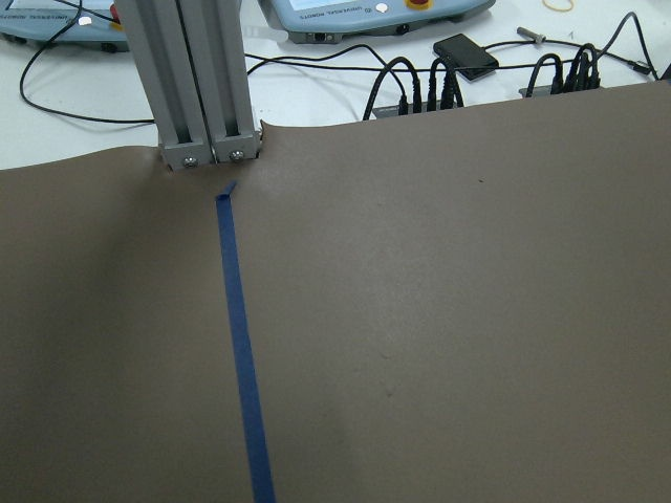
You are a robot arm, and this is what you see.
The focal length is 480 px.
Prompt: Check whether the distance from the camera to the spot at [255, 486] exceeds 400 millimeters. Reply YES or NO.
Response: NO

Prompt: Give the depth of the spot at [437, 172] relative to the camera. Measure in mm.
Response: 358 millimeters

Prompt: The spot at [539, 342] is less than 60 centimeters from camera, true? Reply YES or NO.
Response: YES

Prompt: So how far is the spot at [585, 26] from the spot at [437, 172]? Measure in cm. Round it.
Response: 47 centimeters

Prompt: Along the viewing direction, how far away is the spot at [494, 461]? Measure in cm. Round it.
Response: 25 centimeters

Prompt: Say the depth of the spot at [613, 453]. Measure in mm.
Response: 252 millimeters

